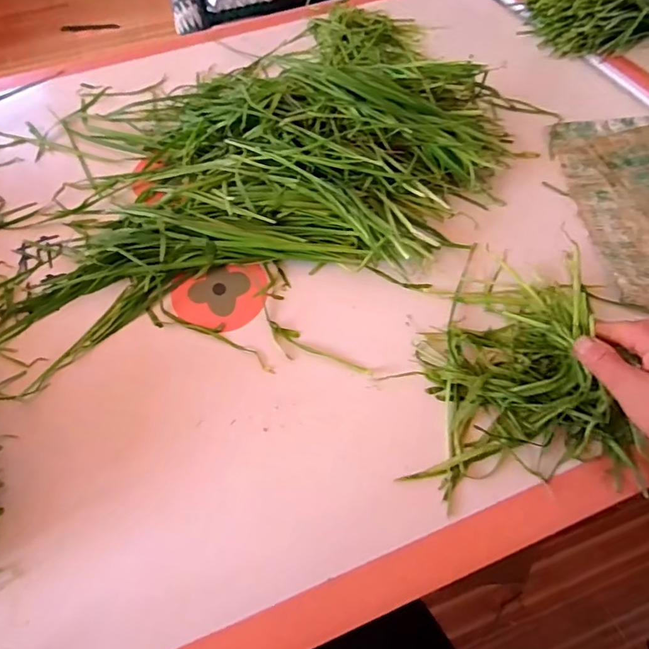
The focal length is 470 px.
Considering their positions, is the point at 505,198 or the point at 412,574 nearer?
the point at 412,574

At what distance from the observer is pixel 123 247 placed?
1.501 feet

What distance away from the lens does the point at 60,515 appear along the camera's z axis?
0.347 metres

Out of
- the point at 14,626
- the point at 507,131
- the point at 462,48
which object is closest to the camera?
the point at 14,626

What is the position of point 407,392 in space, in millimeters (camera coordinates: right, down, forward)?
(70, 60, 410)

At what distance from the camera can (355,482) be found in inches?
14.68

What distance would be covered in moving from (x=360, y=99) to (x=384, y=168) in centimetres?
8.7

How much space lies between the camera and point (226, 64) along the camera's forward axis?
2.223 feet

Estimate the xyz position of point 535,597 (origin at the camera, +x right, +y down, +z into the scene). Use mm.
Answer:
(409, 536, 934)

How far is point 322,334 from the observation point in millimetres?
441

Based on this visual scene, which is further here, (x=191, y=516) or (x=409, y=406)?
(x=409, y=406)

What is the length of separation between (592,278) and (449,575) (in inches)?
11.79

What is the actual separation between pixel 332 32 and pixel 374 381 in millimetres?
543

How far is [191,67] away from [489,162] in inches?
17.22

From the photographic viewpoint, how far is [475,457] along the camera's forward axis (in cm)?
37.9

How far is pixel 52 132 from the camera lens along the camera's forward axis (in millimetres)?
586

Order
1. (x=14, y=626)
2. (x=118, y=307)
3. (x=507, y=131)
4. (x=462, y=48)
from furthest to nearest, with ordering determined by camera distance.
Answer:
(x=462, y=48), (x=507, y=131), (x=118, y=307), (x=14, y=626)

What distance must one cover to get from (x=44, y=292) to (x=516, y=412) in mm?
457

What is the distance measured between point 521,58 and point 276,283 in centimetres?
48.9

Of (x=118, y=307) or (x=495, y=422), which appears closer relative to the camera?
(x=495, y=422)

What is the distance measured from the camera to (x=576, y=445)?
0.386 metres

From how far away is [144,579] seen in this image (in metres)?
0.334

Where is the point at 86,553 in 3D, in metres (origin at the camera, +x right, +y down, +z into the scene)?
(-0.178, 0.171, 0.336)
